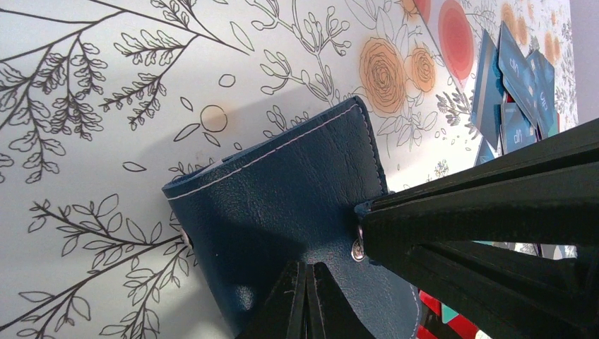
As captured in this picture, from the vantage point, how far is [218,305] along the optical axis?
0.090 meters

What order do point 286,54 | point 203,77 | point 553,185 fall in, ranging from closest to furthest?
point 553,185
point 203,77
point 286,54

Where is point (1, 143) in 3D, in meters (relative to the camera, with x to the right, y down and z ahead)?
(-0.065, -0.005, 0.066)

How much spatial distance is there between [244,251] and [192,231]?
1.6cm

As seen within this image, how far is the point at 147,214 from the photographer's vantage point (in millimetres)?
84

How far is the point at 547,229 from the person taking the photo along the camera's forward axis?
0.063m

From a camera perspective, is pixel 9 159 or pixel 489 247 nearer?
pixel 9 159

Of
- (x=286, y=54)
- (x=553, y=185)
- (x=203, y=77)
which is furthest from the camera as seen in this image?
(x=286, y=54)

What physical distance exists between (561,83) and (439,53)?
34.2 cm

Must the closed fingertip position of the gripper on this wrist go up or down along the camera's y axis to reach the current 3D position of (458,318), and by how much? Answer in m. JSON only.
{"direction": "down", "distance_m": 0.058}

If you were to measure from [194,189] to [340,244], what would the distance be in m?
0.055

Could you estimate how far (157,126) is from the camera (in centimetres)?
8.6

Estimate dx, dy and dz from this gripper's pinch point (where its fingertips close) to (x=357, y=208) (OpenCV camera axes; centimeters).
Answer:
(1.8, -2.0, 1.4)

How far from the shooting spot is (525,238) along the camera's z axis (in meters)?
0.067

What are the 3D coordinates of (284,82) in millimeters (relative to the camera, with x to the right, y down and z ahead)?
(-6, -33, 115)

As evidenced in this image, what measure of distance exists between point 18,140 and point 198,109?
4.3 centimetres

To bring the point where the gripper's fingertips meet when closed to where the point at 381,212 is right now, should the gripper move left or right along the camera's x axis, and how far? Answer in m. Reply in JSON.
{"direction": "right", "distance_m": 0.023}

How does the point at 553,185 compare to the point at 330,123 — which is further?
the point at 330,123

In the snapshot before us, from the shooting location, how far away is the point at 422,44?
0.180 m

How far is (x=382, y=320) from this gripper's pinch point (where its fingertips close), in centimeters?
5.1

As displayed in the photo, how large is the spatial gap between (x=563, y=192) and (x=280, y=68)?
0.299ft

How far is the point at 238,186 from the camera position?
0.277 feet

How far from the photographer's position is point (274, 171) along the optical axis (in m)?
0.091

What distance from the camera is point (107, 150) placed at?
3.09 inches

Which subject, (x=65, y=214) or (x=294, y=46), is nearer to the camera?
(x=65, y=214)

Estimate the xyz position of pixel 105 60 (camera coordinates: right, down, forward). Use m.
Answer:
(-0.051, -0.028, 0.079)
